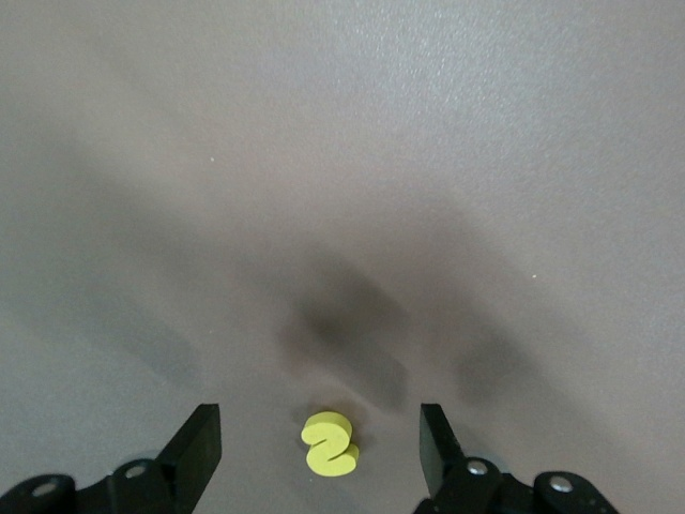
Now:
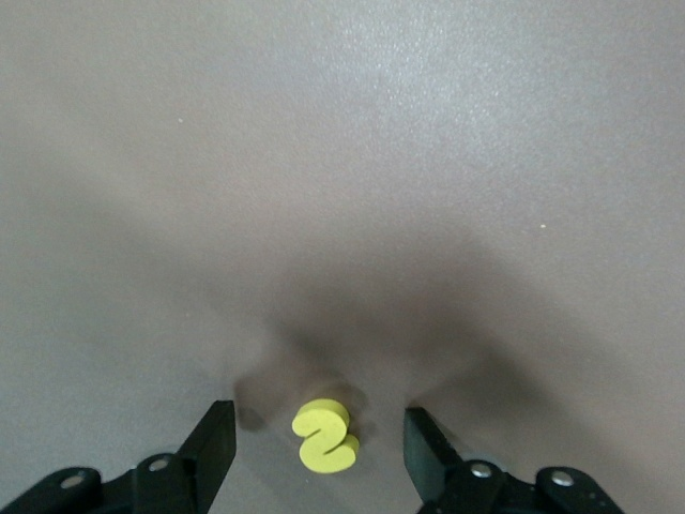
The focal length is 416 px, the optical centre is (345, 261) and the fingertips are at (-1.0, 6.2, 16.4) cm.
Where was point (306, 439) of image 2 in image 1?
[313, 447]
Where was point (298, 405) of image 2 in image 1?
[306, 416]
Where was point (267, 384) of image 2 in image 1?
[277, 391]
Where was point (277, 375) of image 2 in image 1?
[287, 381]
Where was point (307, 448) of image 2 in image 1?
[314, 454]
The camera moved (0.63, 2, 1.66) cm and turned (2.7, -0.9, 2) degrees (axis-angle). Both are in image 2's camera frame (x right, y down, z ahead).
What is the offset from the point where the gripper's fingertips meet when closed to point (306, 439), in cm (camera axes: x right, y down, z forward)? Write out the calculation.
Same point in image 1: (313, 447)
Lens distortion: small
Corrected for the turn = (313, 447) rotated by (-2.7, 0.9, -2) degrees = (326, 472)
Parallax in y = 472 − 439 = 33 px
Pixels from centre = 472 − 261 = 211 px
Depth = (focal length × move down − pixels from centre × move ahead) ÷ parallax = (416 × 2 − 211 × 1.66) ÷ 33 = (832 − 350.26) ÷ 33 = 481.74 ÷ 33 = 14.6 cm
Right of the camera = (x − centre x) × depth ÷ focal length = (306 − 345) × 14.6 ÷ 416 = -1.4 cm
Down from the camera = (y − centre y) × depth ÷ focal length = (439 − 261) × 14.6 ÷ 416 = 6.2 cm
Offset = (right, down, depth) − fingertips = (-1.4, 6.2, 14.6) − (-1.0, 6.2, 16.4) = (-0.4, 0.0, -1.8) cm
If I closed now, would that point be between the fingertips? yes
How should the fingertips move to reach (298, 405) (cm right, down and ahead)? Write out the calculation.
Same point in image 1: (306, 416)
Lens distortion: small
Corrected for the turn = (306, 416) rotated by (-2.7, 0.9, -2) degrees = (318, 440)
Parallax in y = 440 − 405 = 35 px
Pixels from centre = 440 − 261 = 179 px
Depth = (focal length × move down − pixels from centre × move ahead) ÷ parallax = (416 × 2 − 179 × 1.66) ÷ 35 = (832 − 297.14) ÷ 35 = 534.86 ÷ 35 = 15.3 cm
Right of the camera = (x − centre x) × depth ÷ focal length = (298 − 345) × 15.3 ÷ 416 = -1.7 cm
Down from the camera = (y − centre y) × depth ÷ focal length = (405 − 261) × 15.3 ÷ 416 = 5.3 cm
Offset = (right, down, depth) − fingertips = (-1.7, 5.3, 15.3) − (-1.0, 6.2, 16.4) = (-0.7, -0.9, -1.1) cm
If I closed now, would that point be between the fingertips? maybe
